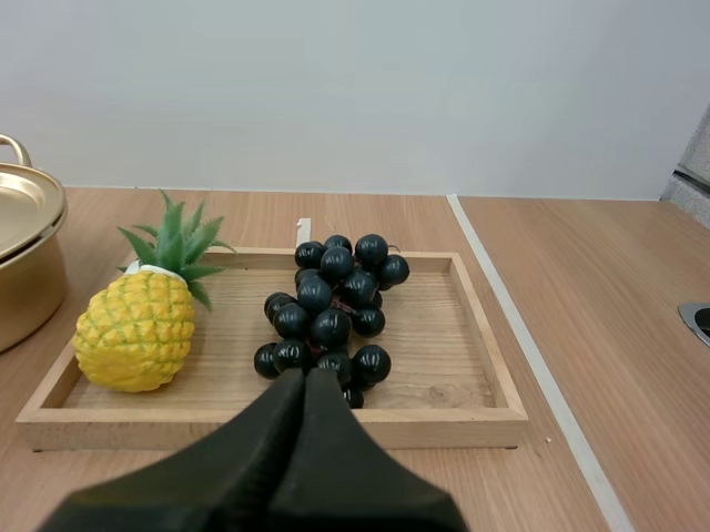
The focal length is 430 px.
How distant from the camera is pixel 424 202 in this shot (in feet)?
1.564

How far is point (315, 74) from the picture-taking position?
1.341 ft

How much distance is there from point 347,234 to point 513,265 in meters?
0.155

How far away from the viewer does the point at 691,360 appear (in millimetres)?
301

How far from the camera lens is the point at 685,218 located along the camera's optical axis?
483 mm

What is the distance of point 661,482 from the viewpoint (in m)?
0.226

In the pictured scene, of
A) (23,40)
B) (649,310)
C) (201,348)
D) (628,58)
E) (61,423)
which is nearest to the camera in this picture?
(61,423)

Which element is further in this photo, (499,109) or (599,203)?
(599,203)

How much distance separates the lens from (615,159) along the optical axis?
48.1cm

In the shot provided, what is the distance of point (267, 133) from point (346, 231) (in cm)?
13.3

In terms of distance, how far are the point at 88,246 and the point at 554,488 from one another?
1.293 feet

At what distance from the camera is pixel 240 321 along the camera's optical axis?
0.973ft

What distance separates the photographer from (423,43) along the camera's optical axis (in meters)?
0.397

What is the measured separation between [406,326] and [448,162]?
0.239 metres

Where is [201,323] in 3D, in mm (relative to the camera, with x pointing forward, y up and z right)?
(294, -36, -107)

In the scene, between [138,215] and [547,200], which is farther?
[547,200]

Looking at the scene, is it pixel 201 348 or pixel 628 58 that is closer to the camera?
pixel 201 348

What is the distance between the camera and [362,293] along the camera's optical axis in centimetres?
26.5

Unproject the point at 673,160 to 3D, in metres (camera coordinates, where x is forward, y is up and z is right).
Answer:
(0.487, 0.127, 0.362)

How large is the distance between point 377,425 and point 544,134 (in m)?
0.378

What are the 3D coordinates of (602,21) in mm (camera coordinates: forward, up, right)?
(395, 232, 228)

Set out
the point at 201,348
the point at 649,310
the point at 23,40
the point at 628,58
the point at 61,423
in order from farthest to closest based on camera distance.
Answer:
the point at 628,58 → the point at 23,40 → the point at 649,310 → the point at 201,348 → the point at 61,423

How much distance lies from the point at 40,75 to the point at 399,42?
0.335 m
